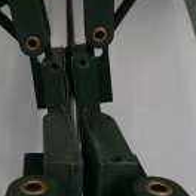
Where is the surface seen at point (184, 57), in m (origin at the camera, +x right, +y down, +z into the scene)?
(0.056, -0.027, 0.226)

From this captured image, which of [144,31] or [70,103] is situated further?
[144,31]

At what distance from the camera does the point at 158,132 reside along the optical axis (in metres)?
0.191

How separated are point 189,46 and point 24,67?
112mm

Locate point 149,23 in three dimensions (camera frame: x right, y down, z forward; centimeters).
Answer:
(3.5, -5.2, 23.8)

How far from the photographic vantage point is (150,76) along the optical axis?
21.2cm

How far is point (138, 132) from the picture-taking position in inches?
7.43

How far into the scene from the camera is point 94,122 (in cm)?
9.4

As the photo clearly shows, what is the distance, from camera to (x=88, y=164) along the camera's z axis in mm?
87

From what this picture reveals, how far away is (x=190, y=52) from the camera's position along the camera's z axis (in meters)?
0.229

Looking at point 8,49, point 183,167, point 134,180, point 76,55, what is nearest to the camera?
point 134,180

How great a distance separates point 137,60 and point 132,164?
0.489 feet

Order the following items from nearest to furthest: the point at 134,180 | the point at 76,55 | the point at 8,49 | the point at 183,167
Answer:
the point at 134,180
the point at 76,55
the point at 183,167
the point at 8,49

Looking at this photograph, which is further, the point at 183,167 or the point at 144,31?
the point at 144,31

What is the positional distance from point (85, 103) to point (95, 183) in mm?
32

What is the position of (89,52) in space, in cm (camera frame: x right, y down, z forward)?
(-0.3, -1.4, 10.1)

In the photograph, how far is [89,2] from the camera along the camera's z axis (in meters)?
0.115

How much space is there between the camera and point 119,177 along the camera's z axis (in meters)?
0.075

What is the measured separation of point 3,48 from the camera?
20.4 centimetres

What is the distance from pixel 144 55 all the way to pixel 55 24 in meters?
0.064

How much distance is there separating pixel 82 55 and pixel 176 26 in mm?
156

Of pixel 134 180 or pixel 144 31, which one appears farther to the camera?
pixel 144 31

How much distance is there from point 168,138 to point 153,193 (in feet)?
0.408
